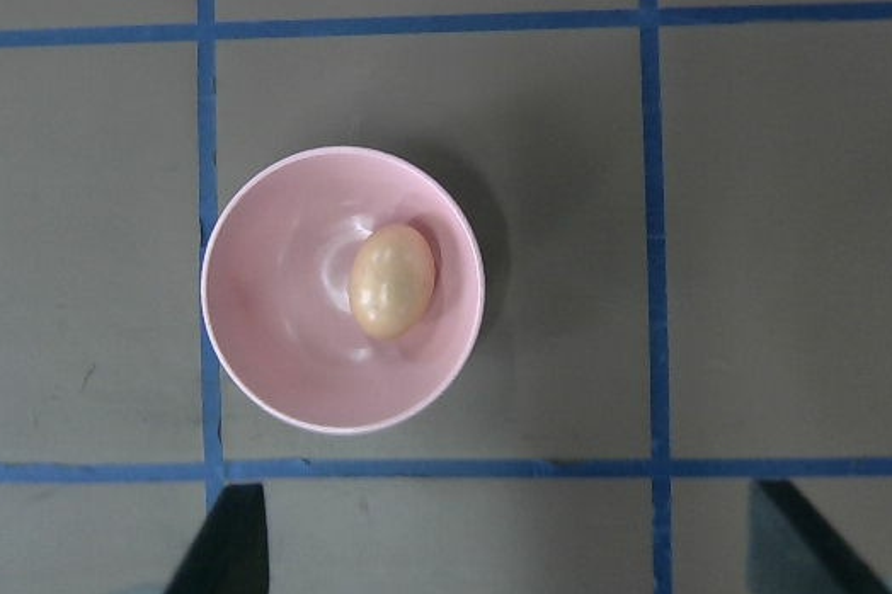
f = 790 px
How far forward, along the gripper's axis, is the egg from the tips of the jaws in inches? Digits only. 9.1
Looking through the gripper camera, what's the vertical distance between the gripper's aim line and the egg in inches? 0.1 up
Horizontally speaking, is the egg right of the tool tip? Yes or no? No
